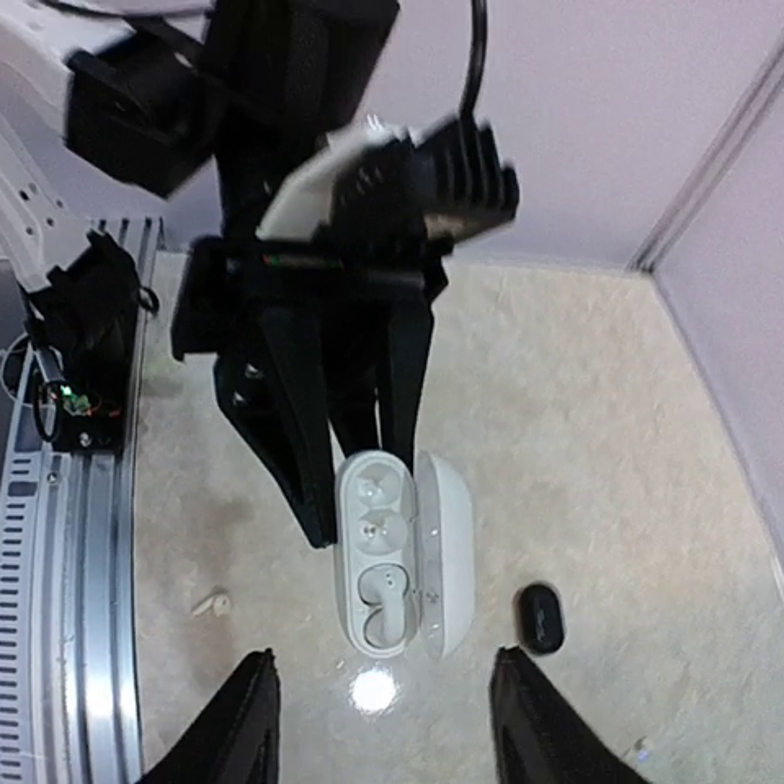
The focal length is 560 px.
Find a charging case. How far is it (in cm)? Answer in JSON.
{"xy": [405, 523], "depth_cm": 16.7}
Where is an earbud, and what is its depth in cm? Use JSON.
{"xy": [384, 583], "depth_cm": 16.2}
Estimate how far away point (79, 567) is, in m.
0.401
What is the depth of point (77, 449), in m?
0.446
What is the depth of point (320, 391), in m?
0.178
